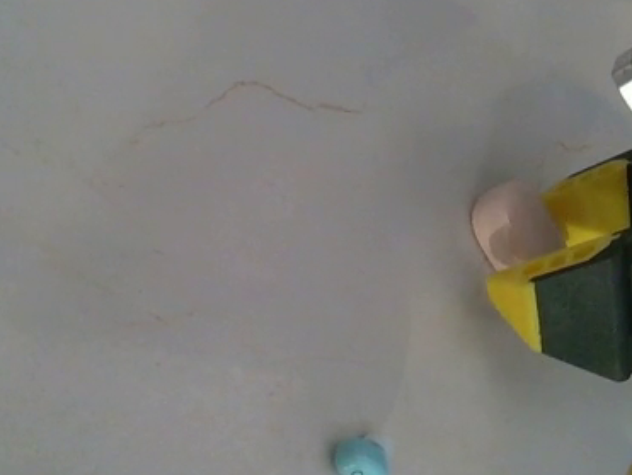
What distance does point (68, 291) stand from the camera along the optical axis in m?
0.205

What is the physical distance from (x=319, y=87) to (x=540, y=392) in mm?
192

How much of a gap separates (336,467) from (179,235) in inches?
4.10

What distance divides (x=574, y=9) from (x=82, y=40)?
0.430 metres

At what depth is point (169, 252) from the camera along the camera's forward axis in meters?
0.234

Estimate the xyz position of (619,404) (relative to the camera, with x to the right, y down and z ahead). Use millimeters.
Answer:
(175, 97, 397)

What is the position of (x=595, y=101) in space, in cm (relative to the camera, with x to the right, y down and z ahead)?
(20.5, -10.0, 50.8)

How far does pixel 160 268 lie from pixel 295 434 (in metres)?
0.078

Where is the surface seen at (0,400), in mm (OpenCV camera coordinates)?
(-89, 46, 183)

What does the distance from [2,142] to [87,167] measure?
0.093 ft

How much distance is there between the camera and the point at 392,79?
35.3 cm

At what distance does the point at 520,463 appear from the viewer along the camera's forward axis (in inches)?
12.71

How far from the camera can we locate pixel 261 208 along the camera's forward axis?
267 millimetres

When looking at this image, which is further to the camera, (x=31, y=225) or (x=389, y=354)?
(x=389, y=354)

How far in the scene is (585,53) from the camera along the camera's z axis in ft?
1.719

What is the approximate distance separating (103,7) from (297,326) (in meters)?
0.142

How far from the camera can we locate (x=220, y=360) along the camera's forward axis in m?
0.234

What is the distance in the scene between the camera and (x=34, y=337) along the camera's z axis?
0.195 meters

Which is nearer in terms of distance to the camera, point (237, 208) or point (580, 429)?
point (237, 208)

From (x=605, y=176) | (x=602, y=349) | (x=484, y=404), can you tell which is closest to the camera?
(x=602, y=349)

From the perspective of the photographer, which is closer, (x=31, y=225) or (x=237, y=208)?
(x=31, y=225)

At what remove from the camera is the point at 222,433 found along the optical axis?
225 mm

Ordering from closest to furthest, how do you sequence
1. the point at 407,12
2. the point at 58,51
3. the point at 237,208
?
the point at 58,51 < the point at 237,208 < the point at 407,12
